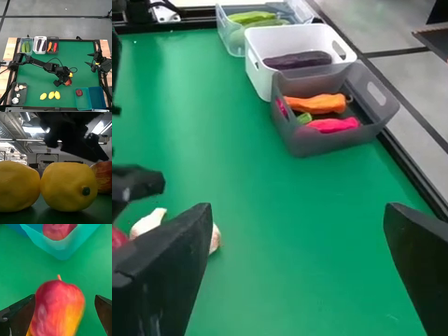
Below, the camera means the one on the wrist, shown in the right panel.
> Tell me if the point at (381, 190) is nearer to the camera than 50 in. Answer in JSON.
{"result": true}
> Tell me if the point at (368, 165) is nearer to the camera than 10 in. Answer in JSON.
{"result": false}
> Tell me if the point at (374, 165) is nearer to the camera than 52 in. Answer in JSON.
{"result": true}
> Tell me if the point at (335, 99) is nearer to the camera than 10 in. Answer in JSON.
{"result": false}
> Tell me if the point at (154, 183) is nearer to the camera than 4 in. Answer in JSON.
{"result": false}
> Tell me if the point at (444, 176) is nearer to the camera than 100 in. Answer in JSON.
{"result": true}
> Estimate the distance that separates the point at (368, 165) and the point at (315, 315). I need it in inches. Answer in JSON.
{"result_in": 10.7}
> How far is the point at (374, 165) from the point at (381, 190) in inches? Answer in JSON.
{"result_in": 2.1}
